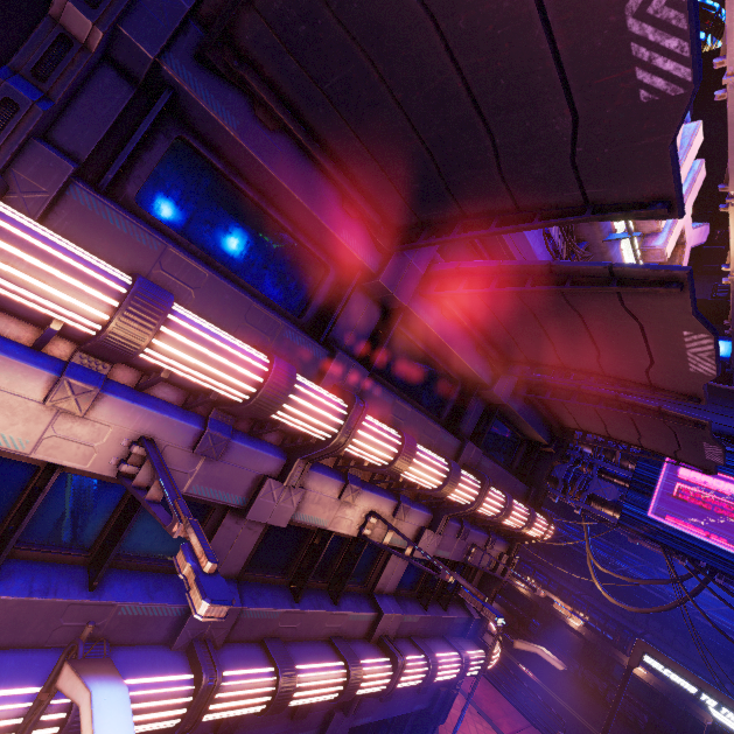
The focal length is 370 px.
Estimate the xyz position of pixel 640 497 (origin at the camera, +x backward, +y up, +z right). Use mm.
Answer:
(-15821, -5534, 11555)

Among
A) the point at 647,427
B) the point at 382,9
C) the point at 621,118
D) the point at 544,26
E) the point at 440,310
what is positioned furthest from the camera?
the point at 647,427

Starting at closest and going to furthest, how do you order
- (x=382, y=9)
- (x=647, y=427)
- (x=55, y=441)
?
(x=382, y=9) → (x=55, y=441) → (x=647, y=427)

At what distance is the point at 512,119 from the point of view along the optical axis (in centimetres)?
382

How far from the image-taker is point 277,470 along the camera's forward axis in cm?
646

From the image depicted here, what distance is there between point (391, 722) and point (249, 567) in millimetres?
8173

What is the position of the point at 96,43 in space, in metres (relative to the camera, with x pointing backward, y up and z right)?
(-3.80, 3.29, -2.75)

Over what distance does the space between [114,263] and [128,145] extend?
139cm

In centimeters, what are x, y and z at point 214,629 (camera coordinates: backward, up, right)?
(-622, -440, -256)

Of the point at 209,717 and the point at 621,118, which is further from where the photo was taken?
the point at 209,717

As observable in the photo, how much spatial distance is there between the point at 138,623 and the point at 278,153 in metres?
7.22

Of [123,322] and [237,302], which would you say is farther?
[237,302]

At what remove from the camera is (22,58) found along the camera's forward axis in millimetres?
3563

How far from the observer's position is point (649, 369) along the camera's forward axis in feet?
22.8

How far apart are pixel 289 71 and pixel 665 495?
19032mm

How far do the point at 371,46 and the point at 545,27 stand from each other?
173 cm

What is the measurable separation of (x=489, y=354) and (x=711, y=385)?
331 inches

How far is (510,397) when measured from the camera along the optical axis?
35.7 feet

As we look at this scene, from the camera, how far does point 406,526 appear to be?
913cm

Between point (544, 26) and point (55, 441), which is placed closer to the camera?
point (544, 26)

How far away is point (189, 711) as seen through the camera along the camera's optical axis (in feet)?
17.6

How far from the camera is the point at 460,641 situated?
11.9 metres

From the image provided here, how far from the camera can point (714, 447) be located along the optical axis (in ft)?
28.0
